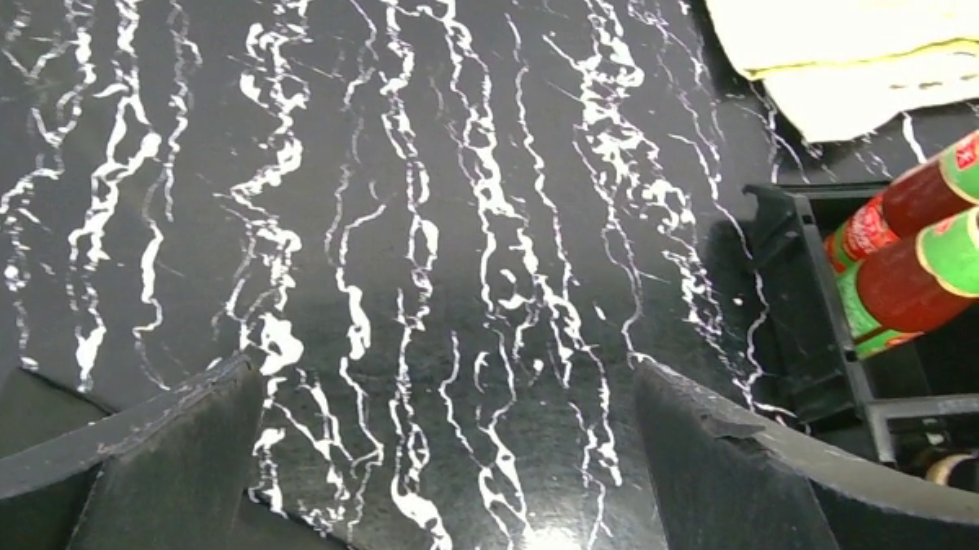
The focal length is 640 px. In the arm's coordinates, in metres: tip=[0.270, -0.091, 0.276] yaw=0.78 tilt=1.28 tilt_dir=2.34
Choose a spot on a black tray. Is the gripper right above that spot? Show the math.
Black tray: pixel (875, 405)
Spot straight below the gripper: (430, 498)
Error right in the picture ≈ 0.241 m
Error up in the picture ≈ 0.043 m
Picture right, in the arm's axes = (cos(yaw), sin(yaw)) = (cos(0.78), sin(0.78)) = (0.711, 0.703)
Picture up, in the arm's axes = (-sin(yaw), cos(yaw)) = (-0.703, 0.711)
Move = error right × picture right + error up × picture up = 0.241 × (0.711, 0.703) + 0.043 × (-0.703, 0.711) = (0.141, 0.200) m
Target = tip + move = (0.270, -0.091) + (0.141, 0.200) = (0.411, 0.109) m
Distance to move = √(0.141² + 0.200²) = 0.245 m
Lined up (within 0.02 m)? 0.245 ≥ 0.02, so no
